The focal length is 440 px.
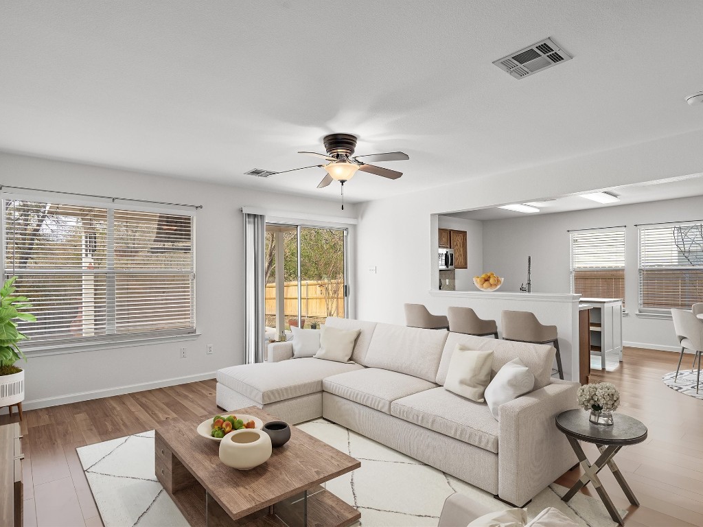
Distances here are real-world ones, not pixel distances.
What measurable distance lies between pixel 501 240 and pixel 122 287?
24.1 ft

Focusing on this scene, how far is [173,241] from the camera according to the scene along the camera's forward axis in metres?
5.35

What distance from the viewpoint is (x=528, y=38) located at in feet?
7.45

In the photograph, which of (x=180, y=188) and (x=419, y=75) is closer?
(x=419, y=75)

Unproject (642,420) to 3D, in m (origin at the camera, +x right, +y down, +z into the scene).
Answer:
(2.66, 1.44, 4.00)

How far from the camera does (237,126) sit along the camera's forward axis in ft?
11.6

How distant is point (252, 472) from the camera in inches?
86.4

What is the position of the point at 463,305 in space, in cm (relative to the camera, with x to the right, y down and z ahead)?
(149, 57, 585)

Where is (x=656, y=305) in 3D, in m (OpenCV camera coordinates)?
(5.17, 0.70, 7.44)

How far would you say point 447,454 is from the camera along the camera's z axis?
2.88 meters

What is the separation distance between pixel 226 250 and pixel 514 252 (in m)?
6.09

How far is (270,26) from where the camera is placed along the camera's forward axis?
2139 millimetres

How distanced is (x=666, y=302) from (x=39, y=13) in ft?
28.7

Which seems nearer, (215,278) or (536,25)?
(536,25)

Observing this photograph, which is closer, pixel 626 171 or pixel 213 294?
pixel 626 171

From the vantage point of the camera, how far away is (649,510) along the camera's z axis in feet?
8.28

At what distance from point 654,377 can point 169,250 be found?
6287 mm

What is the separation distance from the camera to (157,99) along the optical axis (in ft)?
9.79

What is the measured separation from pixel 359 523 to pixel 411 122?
2.80m

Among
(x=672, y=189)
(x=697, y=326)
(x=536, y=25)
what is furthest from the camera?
(x=672, y=189)

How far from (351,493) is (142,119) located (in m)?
3.09

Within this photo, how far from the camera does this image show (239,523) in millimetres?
2274

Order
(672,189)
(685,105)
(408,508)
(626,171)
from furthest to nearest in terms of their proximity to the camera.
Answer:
1. (672,189)
2. (626,171)
3. (685,105)
4. (408,508)
